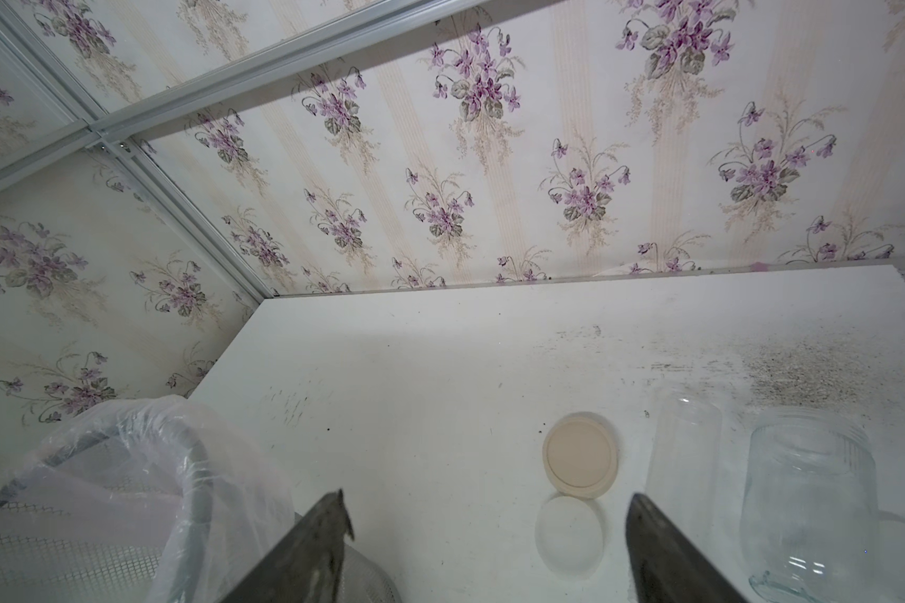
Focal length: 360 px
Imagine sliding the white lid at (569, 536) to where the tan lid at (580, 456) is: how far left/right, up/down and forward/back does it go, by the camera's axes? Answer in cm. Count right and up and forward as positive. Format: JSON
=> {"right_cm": 2.2, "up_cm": 6.0, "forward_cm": 4.1}
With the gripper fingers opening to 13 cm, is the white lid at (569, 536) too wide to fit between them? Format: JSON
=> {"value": false}
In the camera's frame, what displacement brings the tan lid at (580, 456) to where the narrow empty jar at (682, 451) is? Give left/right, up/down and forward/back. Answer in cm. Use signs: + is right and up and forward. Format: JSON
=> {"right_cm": 10.3, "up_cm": 1.2, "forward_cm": -2.0}
